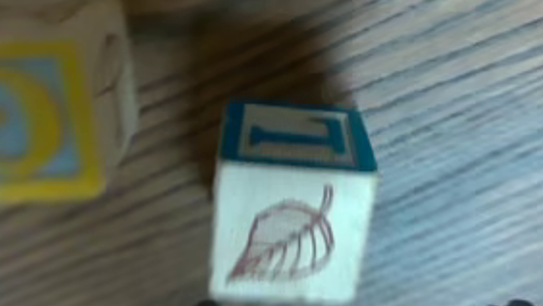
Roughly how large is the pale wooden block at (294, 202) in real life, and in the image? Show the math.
Real size ≈ 3.9 cm
Edge pixels: (290, 299), (299, 107)
Apparent size = √((299 - 290)² + (299 - 107)²) = 192 px
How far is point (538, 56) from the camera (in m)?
0.141
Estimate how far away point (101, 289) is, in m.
0.155
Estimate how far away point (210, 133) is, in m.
0.141
